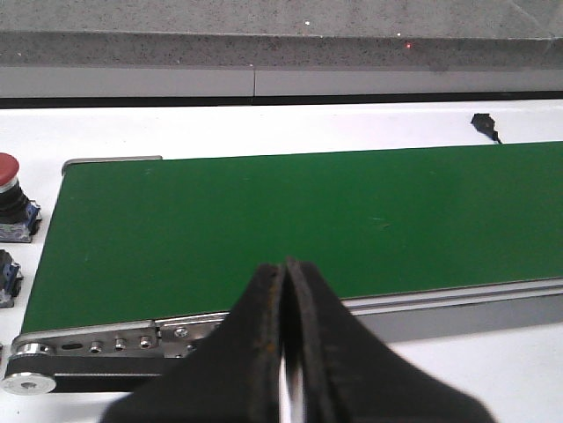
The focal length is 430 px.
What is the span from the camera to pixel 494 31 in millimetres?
563

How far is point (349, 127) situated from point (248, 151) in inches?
5.43

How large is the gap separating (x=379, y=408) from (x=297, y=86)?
533 mm

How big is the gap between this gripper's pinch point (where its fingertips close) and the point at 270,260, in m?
0.193

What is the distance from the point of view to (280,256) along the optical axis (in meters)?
0.311

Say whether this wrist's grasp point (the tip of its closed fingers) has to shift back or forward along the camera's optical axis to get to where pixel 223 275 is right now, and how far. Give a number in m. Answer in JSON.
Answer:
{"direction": "forward", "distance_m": 0.180}

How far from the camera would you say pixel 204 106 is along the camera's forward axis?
0.553 metres

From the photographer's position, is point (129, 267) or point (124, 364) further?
point (129, 267)

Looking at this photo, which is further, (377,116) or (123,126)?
(377,116)

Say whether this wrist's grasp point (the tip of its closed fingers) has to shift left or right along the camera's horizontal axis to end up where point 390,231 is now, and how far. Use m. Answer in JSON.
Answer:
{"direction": "right", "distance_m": 0.084}

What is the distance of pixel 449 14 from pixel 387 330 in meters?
0.449

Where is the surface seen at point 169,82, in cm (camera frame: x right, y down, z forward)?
(-13.7, -13.4, 52.7)

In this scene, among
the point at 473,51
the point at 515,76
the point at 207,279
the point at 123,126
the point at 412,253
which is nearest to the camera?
the point at 207,279

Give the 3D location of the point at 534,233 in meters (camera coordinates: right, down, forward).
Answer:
(0.200, 0.031, 0.348)

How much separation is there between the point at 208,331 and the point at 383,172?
0.204 m

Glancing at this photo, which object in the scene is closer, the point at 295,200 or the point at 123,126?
the point at 295,200

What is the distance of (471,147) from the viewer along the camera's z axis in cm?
42.2

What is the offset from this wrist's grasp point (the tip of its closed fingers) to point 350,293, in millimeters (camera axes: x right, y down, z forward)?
(47, 35, 178)

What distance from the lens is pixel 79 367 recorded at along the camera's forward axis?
0.252m

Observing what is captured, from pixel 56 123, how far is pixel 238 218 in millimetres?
297

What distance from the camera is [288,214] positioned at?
341mm

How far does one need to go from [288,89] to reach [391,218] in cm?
27.5

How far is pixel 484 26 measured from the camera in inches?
22.40

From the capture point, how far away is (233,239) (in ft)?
1.049

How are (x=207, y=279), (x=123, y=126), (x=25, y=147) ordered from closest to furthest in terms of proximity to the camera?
(x=207, y=279), (x=25, y=147), (x=123, y=126)

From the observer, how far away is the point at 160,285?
0.942 ft

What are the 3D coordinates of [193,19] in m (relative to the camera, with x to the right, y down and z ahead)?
(-0.103, -0.201, 0.507)
